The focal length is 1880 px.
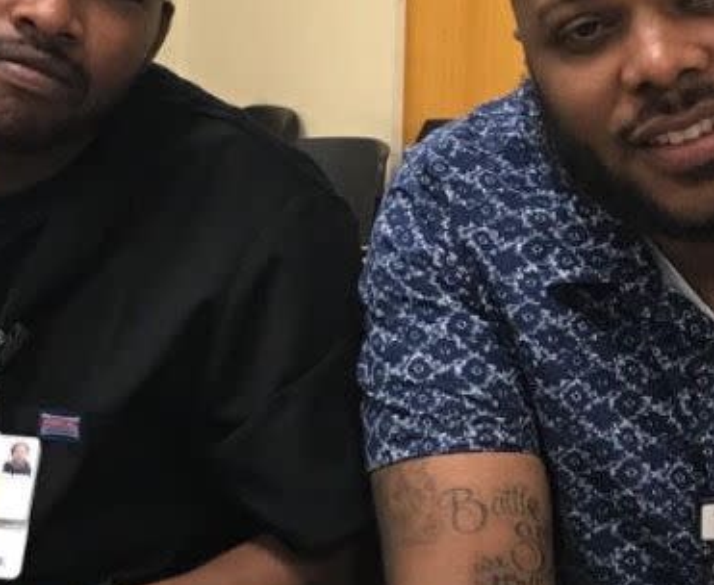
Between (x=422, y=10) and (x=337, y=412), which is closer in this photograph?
(x=337, y=412)

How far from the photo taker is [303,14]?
546cm

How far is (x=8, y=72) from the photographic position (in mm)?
1847

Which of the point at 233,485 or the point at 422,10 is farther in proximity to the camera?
the point at 422,10

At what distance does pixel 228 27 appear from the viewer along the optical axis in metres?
6.04

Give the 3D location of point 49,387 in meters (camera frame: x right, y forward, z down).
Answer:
(-0.29, 1.79, 0.09)

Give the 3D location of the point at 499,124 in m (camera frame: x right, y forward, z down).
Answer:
(0.14, 1.84, -0.16)

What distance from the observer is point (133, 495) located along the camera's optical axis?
1.81m

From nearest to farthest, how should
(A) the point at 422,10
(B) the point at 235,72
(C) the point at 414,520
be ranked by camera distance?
(C) the point at 414,520 < (A) the point at 422,10 < (B) the point at 235,72

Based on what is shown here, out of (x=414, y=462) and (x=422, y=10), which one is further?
(x=422, y=10)

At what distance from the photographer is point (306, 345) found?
181cm

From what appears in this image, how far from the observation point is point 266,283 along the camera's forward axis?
1820mm

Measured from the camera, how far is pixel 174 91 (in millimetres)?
1974

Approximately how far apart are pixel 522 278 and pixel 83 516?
48 centimetres

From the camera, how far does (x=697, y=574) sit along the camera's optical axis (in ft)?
5.51

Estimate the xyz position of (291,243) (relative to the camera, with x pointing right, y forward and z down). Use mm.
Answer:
(-64, 1834, -48)

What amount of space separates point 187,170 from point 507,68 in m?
2.59

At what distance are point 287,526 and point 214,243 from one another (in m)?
0.29

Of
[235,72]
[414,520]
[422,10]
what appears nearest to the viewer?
[414,520]

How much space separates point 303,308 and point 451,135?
0.74 feet

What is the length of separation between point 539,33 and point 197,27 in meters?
4.72

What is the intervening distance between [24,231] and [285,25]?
3810 millimetres

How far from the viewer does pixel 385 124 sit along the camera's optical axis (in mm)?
4918
